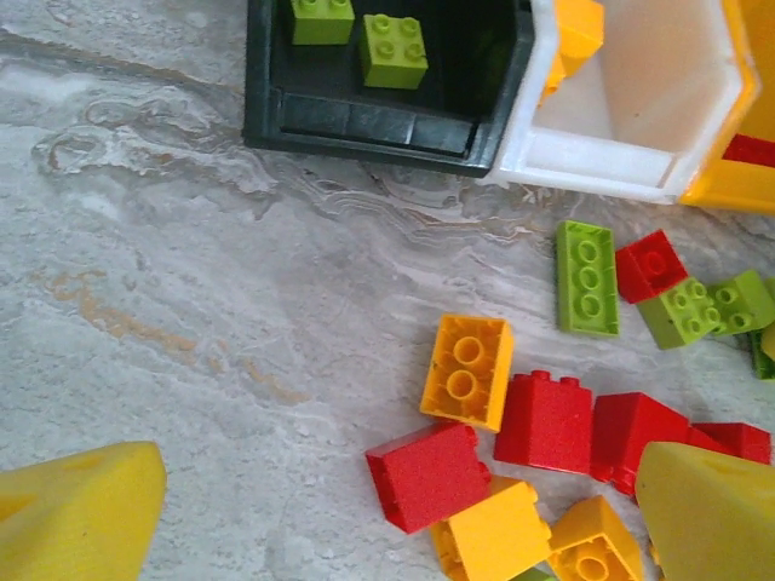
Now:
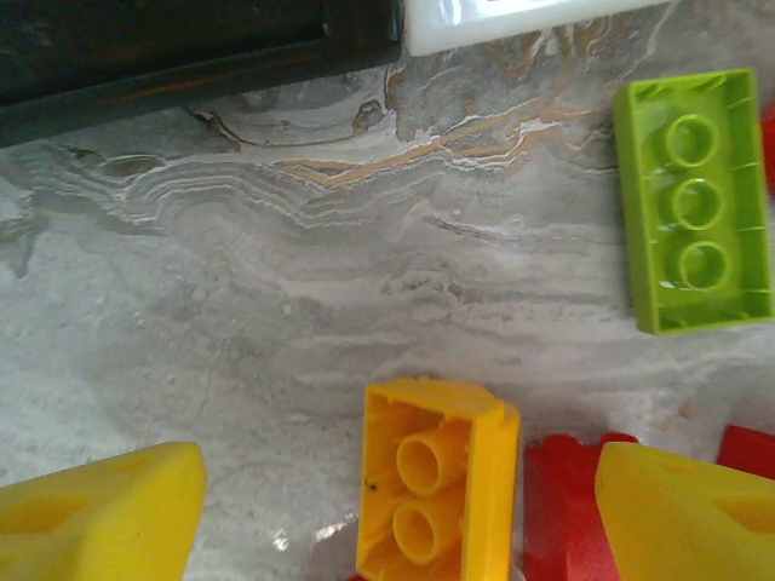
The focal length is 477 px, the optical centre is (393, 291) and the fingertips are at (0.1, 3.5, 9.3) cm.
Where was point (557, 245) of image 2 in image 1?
[526, 285]
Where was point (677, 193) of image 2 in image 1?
[581, 271]
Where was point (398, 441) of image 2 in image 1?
[456, 341]
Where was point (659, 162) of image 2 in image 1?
[574, 258]
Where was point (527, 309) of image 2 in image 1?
[509, 311]
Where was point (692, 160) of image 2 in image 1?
[588, 259]
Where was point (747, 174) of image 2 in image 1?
[609, 272]
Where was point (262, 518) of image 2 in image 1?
[355, 389]
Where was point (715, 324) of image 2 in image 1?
[596, 333]
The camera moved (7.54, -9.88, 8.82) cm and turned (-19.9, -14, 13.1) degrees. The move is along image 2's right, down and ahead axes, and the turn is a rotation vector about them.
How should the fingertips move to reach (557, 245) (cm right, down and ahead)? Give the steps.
In image 1: (526, 285)
Lens distortion: small
Without the rotation = (526, 285) rotated by (19.9, 14, -13.1) degrees = (655, 49)
Disparity in y = 49 - 245 = -196 px
Pixels from centre = 49 - 291 = -242 px
Depth = (focal length * move down - pixels from centre * move ahead) / disparity = (477 * (-9.88) - (-242) * 8.82) / (-196) = (-4712.76 - (-2134.44)) / (-196) = -2578.32 / (-196) = 13.2 cm
Right of the camera = (x - centre x) * depth / focal length = (557 - 393) * 13.2 / 477 = 4.5 cm
Down from the camera = (y - centre y) * depth / focal length = (245 - 291) * 13.2 / 477 = -1.3 cm
Offset = (right, down, depth) - fingertips = (4.5, -1.3, 13.2) - (0.1, 3.5, 9.3) = (4.4, -4.8, 3.9) cm
Would closing now pinch that exact spot? no
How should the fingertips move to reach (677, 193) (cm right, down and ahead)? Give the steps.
In image 1: (581, 271)
Lens distortion: small
Without the rotation = (581, 271) rotated by (19.9, 14, -13.1) degrees = (729, 7)
Disparity in y = 7 - 193 = -186 px
Pixels from centre = 7 - 291 = -284 px
Depth = (focal length * move down - pixels from centre * move ahead) / disparity = (477 * (-9.88) - (-284) * 8.82) / (-186) = (-4712.76 - (-2504.88)) / (-186) = -2207.88 / (-186) = 11.9 cm
Right of the camera = (x - centre x) * depth / focal length = (677 - 393) * 11.9 / 477 = 7.1 cm
Down from the camera = (y - centre y) * depth / focal length = (193 - 291) * 11.9 / 477 = -2.4 cm
Offset = (right, down, depth) - fingertips = (7.1, -2.4, 11.9) - (0.1, 3.5, 9.3) = (7.0, -5.9, 2.6) cm
Would closing now pinch that exact spot? no
